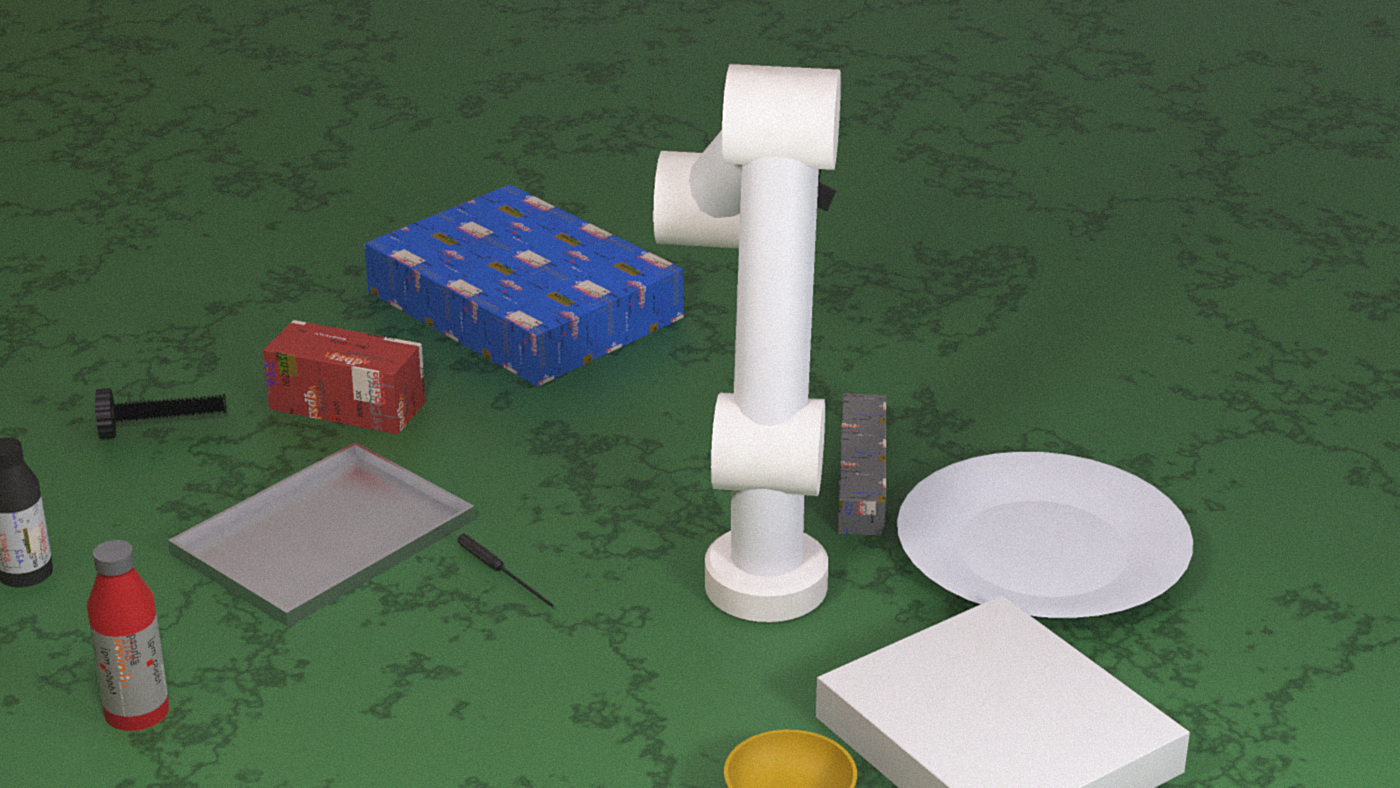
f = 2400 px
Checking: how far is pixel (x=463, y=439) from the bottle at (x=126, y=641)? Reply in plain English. approx 0.50 metres
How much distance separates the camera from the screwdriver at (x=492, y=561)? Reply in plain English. Depth: 2.11 metres.
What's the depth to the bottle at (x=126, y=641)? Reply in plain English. Somewhere near 1.88 metres.
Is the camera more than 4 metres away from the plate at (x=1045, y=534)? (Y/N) N.
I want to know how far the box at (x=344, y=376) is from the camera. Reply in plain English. Looks like 2.30 metres.
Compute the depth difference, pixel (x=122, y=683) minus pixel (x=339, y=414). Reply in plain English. About -0.42 metres.
